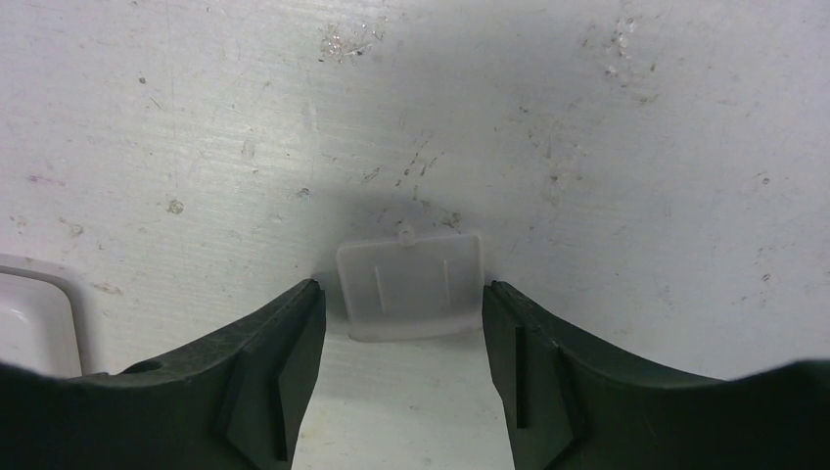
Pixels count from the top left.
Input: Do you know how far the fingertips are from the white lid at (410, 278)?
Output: 4 millimeters
